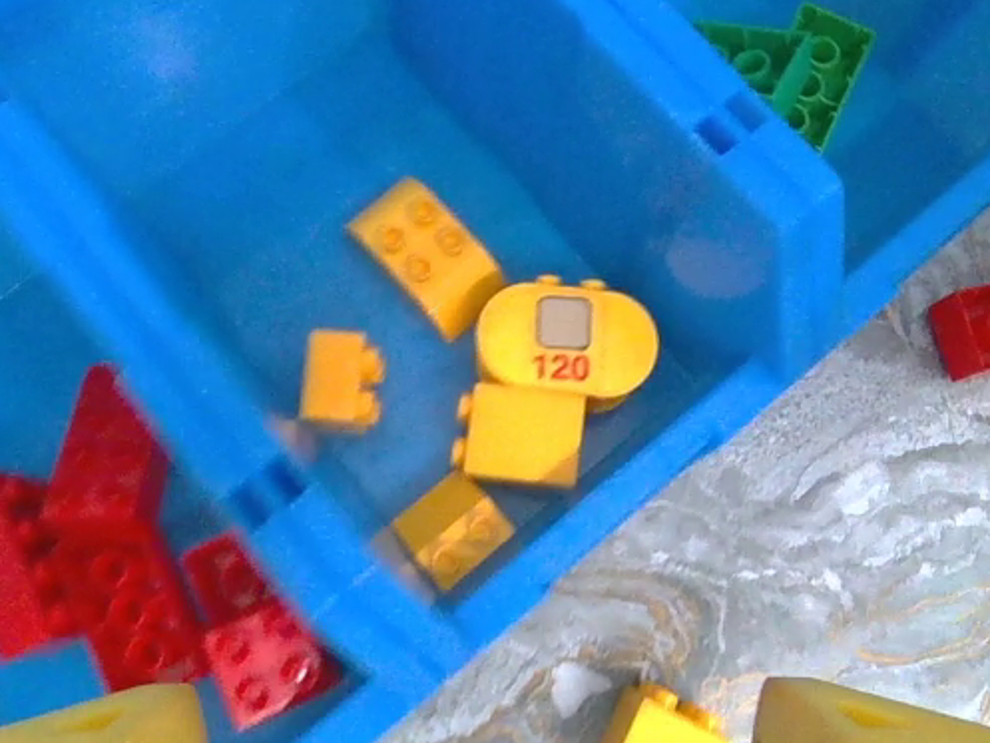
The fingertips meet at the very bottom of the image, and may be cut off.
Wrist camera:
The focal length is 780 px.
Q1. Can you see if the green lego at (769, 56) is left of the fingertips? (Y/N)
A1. N.

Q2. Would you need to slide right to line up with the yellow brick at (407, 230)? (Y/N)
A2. N.

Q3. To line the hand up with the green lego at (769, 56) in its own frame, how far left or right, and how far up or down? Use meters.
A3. Right: 0.114 meters, up: 0.073 meters.

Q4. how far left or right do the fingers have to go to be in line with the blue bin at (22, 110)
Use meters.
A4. Left: 0.121 meters.

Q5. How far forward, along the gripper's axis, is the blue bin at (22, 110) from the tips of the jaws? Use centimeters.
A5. 15.3 centimeters.

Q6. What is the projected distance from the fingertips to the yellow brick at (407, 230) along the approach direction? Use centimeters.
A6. 23.0 centimeters.

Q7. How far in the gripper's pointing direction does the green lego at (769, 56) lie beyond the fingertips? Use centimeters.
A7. 26.4 centimeters.

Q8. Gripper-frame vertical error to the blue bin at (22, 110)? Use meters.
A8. Up: 0.060 meters.

